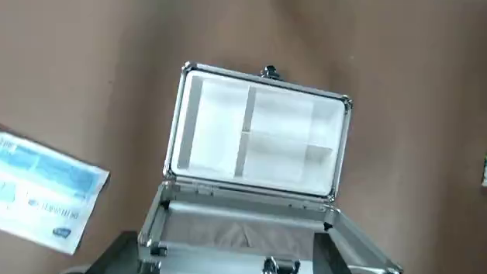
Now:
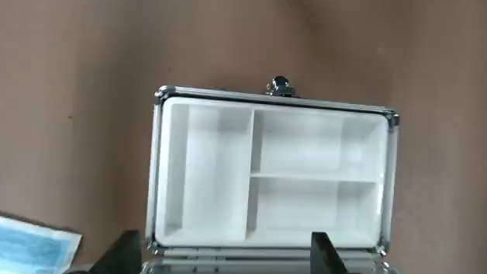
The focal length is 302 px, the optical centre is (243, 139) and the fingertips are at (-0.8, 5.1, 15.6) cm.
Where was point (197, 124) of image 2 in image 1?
[208, 92]
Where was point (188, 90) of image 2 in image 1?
[205, 66]
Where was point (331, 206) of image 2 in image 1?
[300, 162]
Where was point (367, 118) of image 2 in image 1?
[330, 101]
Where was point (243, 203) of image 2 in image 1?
[235, 152]
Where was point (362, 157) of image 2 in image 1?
[324, 129]
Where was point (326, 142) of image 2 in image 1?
[299, 116]
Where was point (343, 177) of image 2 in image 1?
[310, 142]
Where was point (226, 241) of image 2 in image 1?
[220, 176]
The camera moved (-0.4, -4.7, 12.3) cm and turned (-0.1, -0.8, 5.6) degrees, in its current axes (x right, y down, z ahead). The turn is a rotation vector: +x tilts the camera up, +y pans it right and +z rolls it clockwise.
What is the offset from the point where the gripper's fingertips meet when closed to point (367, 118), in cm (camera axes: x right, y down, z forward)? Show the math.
Same point in image 1: (330, 101)
Lens distortion: small
Without the rotation = (330, 101) rotated by (0.1, 0.8, -5.6) degrees = (330, 92)
Parallax in x = 330 - 367 = -37 px
Pixels from centre = 330 - 243 = 87 px
Depth = (focal length × move right - pixels from centre × move ahead) / parallax = (302 × (-0.4) - 87 × 12.3) / (-37) = (-120.8 - 1070.1) / (-37) = -1190.9 / (-37) = 32.2 cm
Right of the camera = (x - centre x) × depth / focal length = (367 - 243) × 32.2 / 302 = 13.2 cm
Down from the camera = (y - centre y) × depth / focal length = (118 - 139) × 32.2 / 302 = -2.2 cm
Offset = (right, down, depth) - fingertips = (13.2, -2.2, 32.2) - (-0.8, 5.1, 15.6) = (14.0, -7.3, 16.6) cm
Would the fingertips close on that exact spot? no
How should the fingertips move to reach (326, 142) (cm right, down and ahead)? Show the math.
Same point in image 1: (299, 116)
Lens distortion: small
Without the rotation = (299, 116) rotated by (0.1, 0.8, -5.6) degrees = (301, 110)
Parallax in y = 110 - 142 = -32 px
Pixels from centre = 110 - 139 = -29 px
Depth = (focal length × move down - pixels from centre × move ahead) / parallax = (302 × (-4.7) - (-29) × 12.3) / (-32) = (-1419.4 - (-356.7)) / (-32) = -1062.7 / (-32) = 33.2 cm
Right of the camera = (x - centre x) × depth / focal length = (326 - 243) × 33.2 / 302 = 9.1 cm
Down from the camera = (y - centre y) × depth / focal length = (142 - 139) × 33.2 / 302 = 0.3 cm
Offset = (right, down, depth) - fingertips = (9.1, 0.3, 33.2) - (-0.8, 5.1, 15.6) = (9.9, -4.8, 17.6) cm
Would the fingertips close on that exact spot? no
